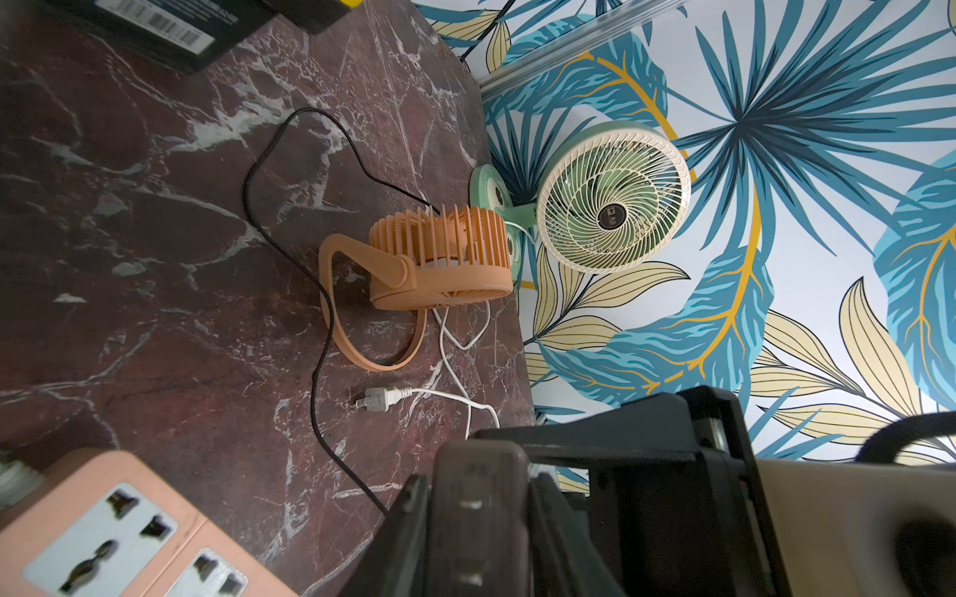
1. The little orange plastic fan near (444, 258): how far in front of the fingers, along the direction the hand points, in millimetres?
177 millimetres
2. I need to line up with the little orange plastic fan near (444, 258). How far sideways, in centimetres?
left: 2.4 centimetres
